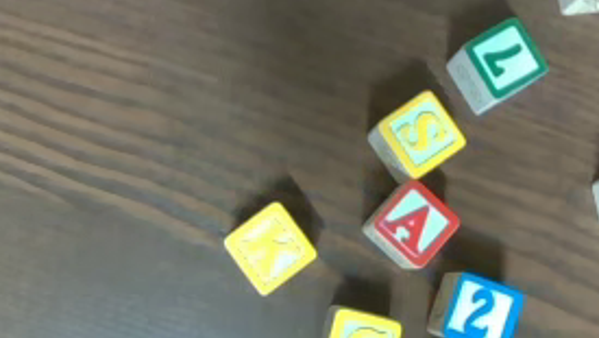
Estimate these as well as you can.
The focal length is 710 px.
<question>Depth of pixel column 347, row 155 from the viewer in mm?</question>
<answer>It's 343 mm away.</answer>
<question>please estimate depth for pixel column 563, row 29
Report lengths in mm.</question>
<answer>I'd estimate 360 mm.</answer>
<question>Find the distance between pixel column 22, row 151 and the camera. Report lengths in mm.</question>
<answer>Roughly 333 mm from the viewpoint.</answer>
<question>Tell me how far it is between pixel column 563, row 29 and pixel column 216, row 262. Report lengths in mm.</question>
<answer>Best guess: 208 mm.</answer>
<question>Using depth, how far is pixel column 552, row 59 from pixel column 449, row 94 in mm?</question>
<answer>roughly 56 mm</answer>
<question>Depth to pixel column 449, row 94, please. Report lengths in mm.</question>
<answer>That's 351 mm.</answer>
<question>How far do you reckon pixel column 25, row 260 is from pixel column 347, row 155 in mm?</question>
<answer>It's about 159 mm.</answer>
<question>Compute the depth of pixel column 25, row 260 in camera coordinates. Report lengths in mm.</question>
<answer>About 326 mm.</answer>
